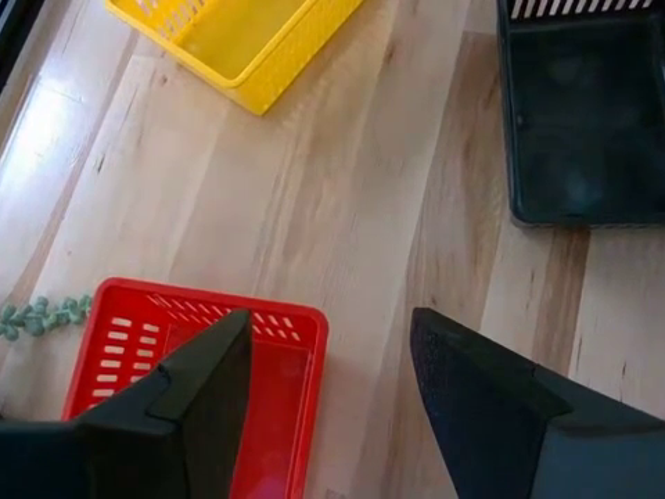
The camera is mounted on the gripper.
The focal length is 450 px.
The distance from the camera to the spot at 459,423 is 84 mm.
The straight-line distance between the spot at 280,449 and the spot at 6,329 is 183 mm.
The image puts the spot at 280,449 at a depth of 234 mm.
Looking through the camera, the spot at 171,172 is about 288 mm away.
